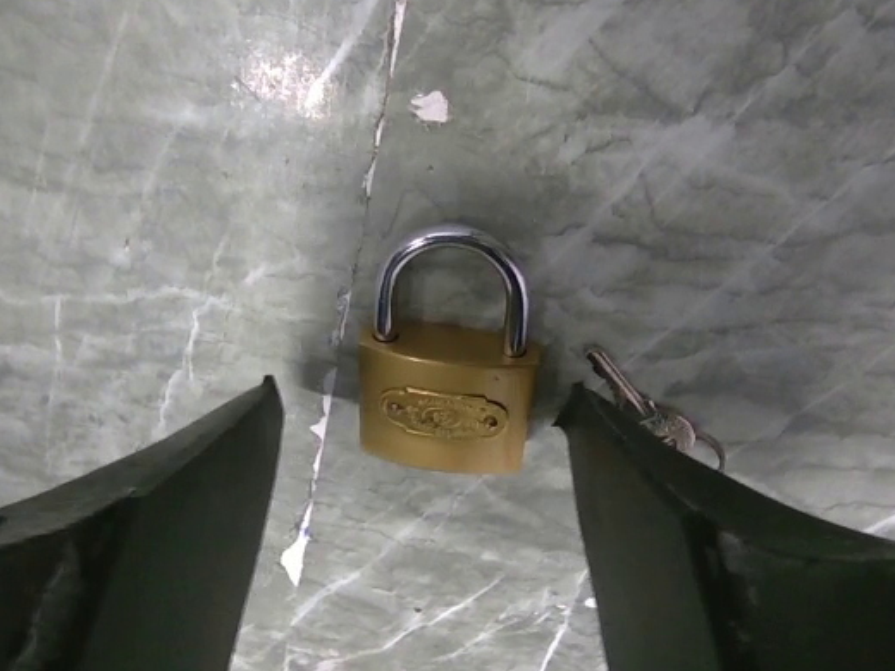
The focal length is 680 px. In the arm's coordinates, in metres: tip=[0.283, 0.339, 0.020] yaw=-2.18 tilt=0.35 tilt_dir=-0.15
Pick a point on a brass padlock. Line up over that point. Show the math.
Brass padlock: at (446, 387)
Going straight down, the gripper lands at: (422, 398)
Gap right in the picture ≈ 0.007 m
Gap up in the picture ≈ 0.010 m
Picture right, in the arm's axes = (cos(yaw), sin(yaw)) = (cos(-2.18), sin(-2.18)) = (-0.572, -0.820)
Picture up, in the arm's axes = (-sin(yaw), cos(yaw)) = (0.820, -0.572)
Move = gap right × picture right + gap up × picture up = 0.007 × (-0.572, -0.820) + 0.010 × (0.820, -0.572) = (0.004, -0.011) m
Goal = tip + move = (0.283, 0.339) + (0.004, -0.011) = (0.287, 0.328) m
Length of the move = √(0.004² + (-0.011)²) = 0.012 m
Lined up to begin with (within 0.02 m)? 0.012 < 0.02, so yes
